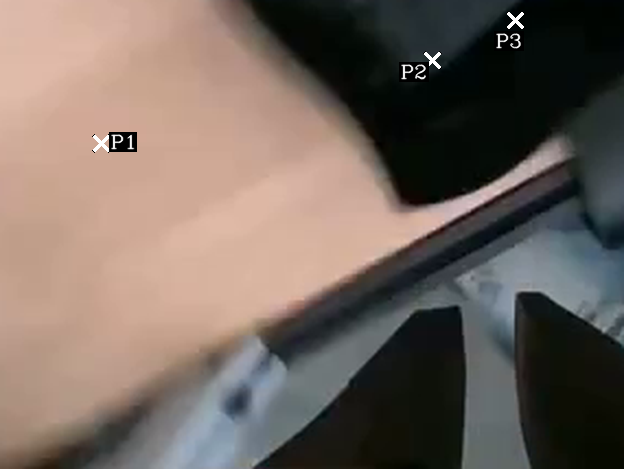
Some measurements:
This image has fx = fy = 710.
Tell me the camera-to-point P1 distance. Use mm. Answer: 185 millimetres.
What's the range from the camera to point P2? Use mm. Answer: 163 millimetres.
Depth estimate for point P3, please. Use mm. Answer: 159 millimetres.
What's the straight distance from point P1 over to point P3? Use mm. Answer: 106 millimetres.
